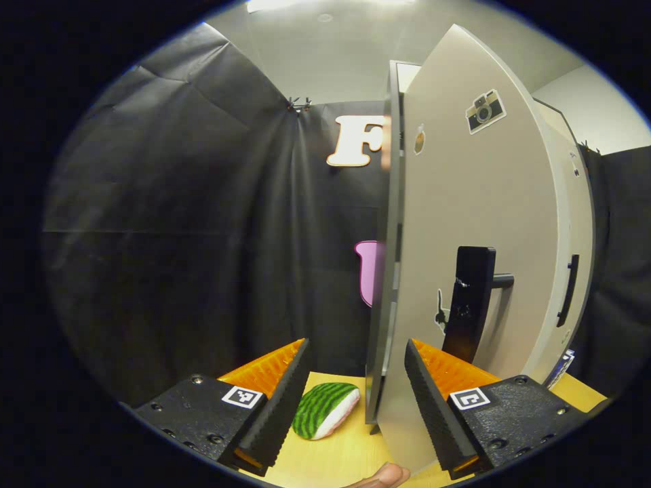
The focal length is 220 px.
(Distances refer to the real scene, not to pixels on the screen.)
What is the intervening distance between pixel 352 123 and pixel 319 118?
0.182 meters

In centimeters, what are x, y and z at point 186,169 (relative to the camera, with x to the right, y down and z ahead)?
(-33.2, -19.3, 39.7)

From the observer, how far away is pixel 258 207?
2.394 ft

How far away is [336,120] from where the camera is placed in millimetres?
848

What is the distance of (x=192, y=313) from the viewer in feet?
1.401

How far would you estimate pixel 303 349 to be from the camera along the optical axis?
12.8 centimetres

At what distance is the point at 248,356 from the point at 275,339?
159 millimetres

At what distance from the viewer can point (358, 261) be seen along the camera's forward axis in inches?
32.08

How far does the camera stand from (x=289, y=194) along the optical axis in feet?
2.847

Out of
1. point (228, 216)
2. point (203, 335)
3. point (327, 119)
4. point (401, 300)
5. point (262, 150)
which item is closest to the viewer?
point (401, 300)

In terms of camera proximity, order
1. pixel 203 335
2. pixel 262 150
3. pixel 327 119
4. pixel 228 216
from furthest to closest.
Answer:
pixel 327 119 > pixel 262 150 > pixel 228 216 > pixel 203 335

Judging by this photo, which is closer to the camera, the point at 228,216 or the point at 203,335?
the point at 203,335

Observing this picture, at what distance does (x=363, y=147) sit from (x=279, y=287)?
71.1cm

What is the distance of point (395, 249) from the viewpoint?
0.289 meters

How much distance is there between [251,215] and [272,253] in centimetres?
18.4

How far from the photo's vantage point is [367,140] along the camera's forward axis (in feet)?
2.564

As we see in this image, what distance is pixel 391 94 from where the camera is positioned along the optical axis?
29.9 centimetres

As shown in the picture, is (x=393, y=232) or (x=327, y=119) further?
(x=327, y=119)

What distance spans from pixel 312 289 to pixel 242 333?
35.1 centimetres

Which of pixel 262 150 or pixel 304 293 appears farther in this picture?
pixel 304 293

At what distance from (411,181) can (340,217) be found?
0.552 meters

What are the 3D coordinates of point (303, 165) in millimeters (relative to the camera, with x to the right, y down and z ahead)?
(-104, -382, 871)

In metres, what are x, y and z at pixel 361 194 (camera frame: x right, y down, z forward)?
(0.134, -0.217, 0.797)
